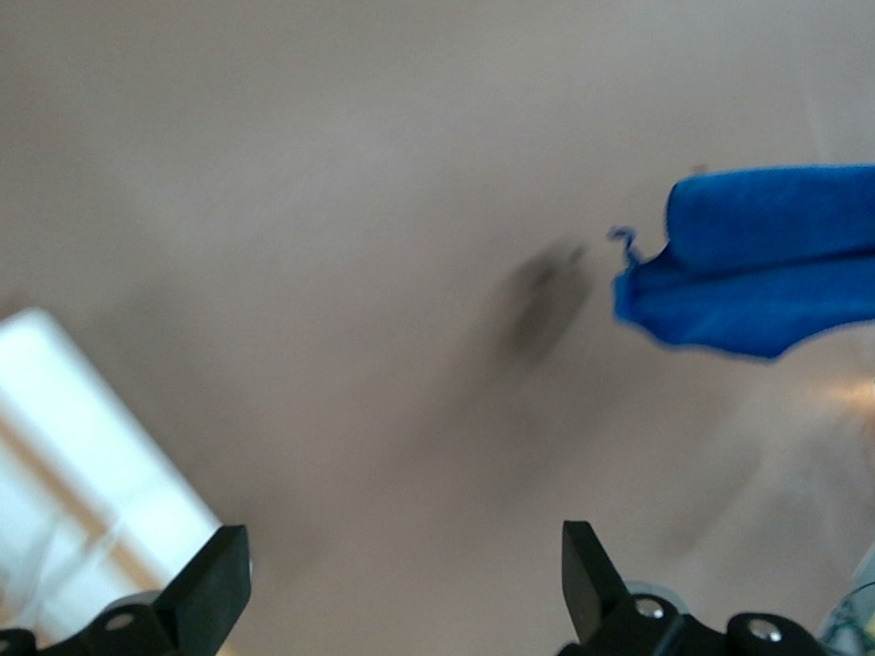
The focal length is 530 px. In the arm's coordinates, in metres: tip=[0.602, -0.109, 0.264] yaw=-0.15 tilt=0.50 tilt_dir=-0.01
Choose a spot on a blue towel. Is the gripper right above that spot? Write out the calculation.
Blue towel: pixel (763, 267)
Spot straight below the gripper: (260, 413)
Gap right in the image ≈ 0.324 m
Gap up in the image ≈ 0.100 m
Image right, in the arm's axes = (cos(yaw), sin(yaw)) = (cos(-0.15), sin(-0.15)) = (0.989, -0.149)
Image up, in the arm's axes = (-sin(yaw), cos(yaw)) = (0.149, 0.989)
Move = gap right × image right + gap up × image up = 0.324 × (0.989, -0.149) + 0.100 × (0.149, 0.989) = (0.335, 0.051) m
Goal = tip + move = (0.602, -0.109) + (0.335, 0.051) = (0.937, -0.058) m
Length of the move = √(0.335² + 0.051²) = 0.339 m
Lined up (within 0.02 m)? 0.339 ≥ 0.02, so no
